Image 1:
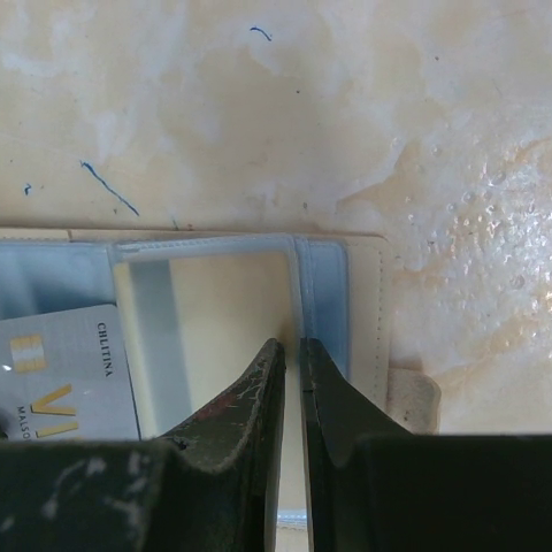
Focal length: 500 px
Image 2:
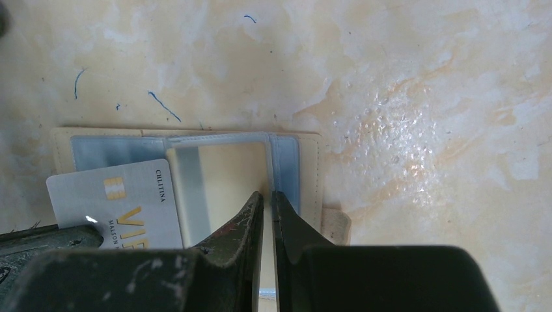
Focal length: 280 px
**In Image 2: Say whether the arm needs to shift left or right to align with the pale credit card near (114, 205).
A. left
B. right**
A

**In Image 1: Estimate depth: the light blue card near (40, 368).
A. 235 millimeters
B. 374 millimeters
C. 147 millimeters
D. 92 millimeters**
C

